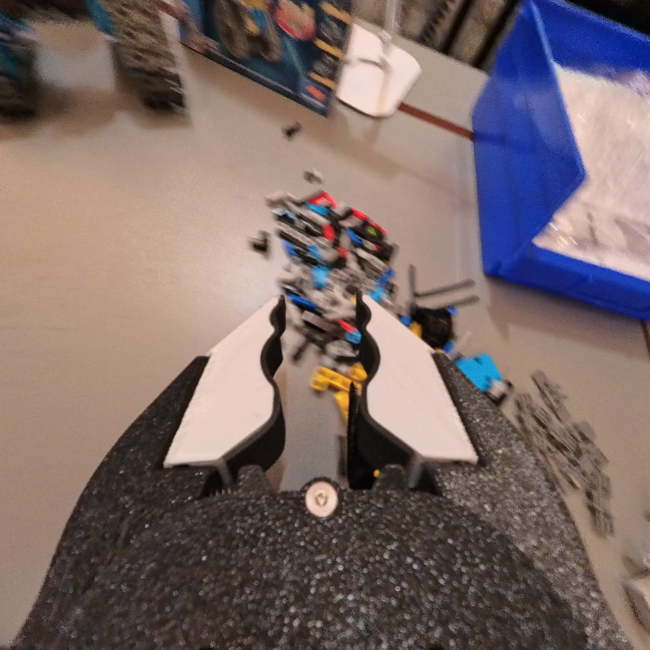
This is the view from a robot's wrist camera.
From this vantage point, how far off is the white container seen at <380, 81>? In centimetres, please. roughly 33.8 centimetres
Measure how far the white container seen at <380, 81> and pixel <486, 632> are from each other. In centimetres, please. roughly 46.0 centimetres
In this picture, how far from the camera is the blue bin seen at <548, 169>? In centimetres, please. roughly 19.5 centimetres
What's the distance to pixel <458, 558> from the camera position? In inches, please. roughly 1.7 inches
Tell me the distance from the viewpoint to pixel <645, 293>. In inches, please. roughly 8.5 inches
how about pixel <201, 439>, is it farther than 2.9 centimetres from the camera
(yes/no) yes
